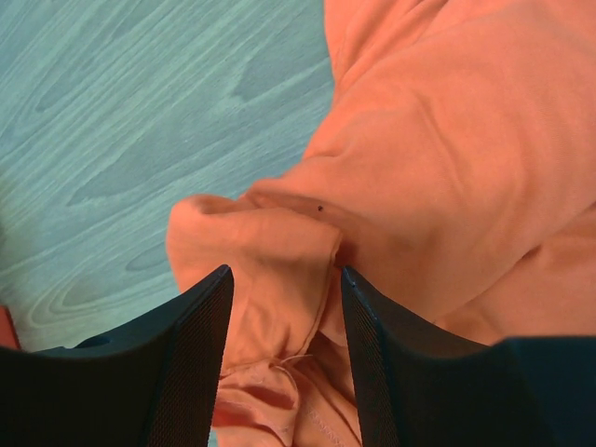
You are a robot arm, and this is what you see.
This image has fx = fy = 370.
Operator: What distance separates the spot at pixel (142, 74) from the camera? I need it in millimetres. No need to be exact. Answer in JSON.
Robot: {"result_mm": 260}
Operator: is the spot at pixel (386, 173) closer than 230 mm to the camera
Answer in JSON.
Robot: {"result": true}
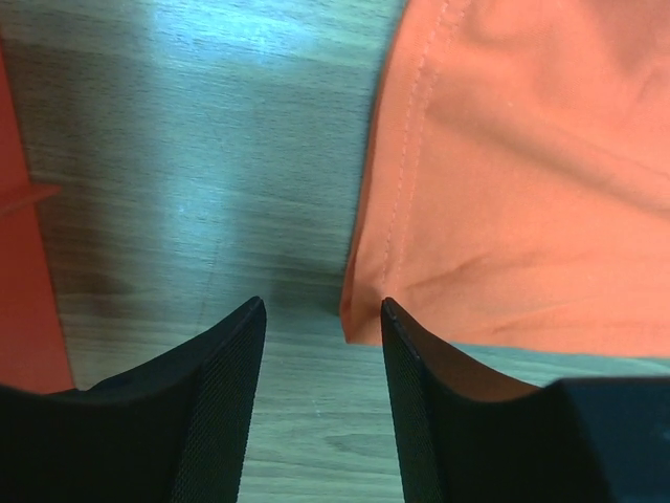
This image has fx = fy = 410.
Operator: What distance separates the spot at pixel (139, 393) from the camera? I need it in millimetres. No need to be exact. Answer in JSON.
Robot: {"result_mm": 66}
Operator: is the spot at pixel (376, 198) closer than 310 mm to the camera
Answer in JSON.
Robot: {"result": true}
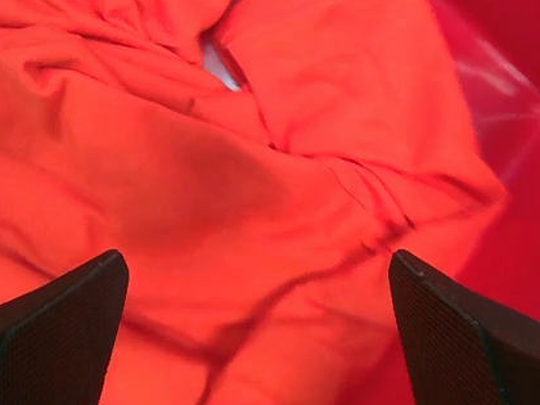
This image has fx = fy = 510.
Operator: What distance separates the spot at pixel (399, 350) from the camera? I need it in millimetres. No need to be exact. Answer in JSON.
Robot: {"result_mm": 218}
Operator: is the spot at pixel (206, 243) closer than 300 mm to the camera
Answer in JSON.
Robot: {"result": true}
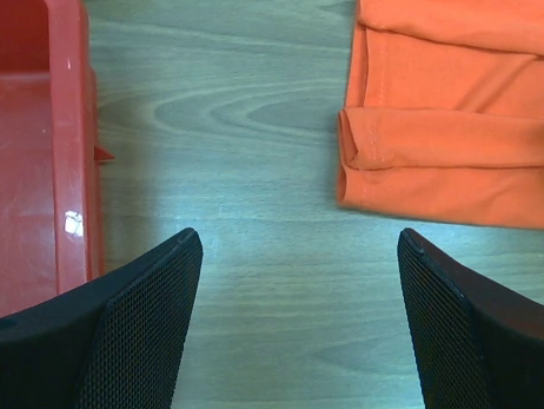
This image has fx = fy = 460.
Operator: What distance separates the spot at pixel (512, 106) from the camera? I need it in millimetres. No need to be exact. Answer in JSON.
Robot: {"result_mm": 292}
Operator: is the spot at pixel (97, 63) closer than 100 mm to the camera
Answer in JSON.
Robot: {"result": false}
